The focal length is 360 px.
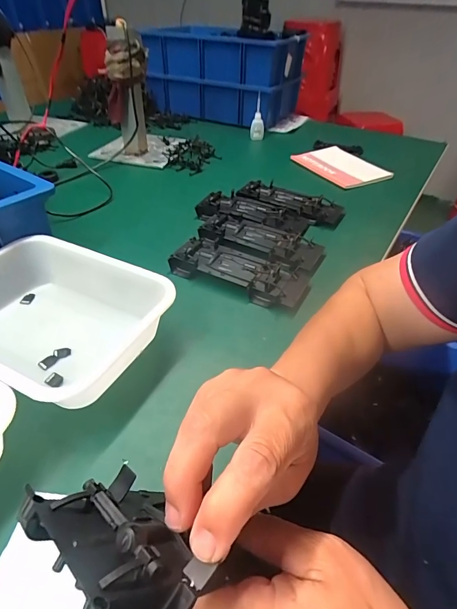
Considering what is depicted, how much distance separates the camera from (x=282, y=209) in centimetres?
62.9

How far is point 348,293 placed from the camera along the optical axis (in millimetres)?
357

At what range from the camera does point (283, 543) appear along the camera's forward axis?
0.185 meters

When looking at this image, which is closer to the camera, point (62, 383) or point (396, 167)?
point (62, 383)

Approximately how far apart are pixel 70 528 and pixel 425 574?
273 millimetres

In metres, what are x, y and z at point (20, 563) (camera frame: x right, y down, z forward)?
(-0.146, 0.182, 0.254)

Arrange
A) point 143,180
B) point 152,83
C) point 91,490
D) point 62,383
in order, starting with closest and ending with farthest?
1. point 91,490
2. point 62,383
3. point 143,180
4. point 152,83

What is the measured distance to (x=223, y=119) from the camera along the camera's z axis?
1141mm

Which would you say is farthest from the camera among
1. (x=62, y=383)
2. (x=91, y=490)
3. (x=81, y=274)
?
(x=81, y=274)

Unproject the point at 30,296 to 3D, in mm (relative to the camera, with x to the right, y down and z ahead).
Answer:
(-266, -11, 484)

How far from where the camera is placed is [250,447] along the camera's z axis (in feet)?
0.511

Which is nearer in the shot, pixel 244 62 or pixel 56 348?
pixel 56 348

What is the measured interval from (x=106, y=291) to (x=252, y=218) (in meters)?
0.281

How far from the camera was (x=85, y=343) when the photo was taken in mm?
423

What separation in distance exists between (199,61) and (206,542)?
118.3 cm

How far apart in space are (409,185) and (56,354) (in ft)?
2.511

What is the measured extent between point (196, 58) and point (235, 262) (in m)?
0.824

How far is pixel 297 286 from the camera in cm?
49.5

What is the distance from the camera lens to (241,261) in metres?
0.519

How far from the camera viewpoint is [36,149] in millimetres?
890

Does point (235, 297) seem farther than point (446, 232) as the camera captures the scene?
Yes

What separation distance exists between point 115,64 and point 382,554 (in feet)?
2.981

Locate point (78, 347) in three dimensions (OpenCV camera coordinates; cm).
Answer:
(-17.3, 5.0, 41.8)
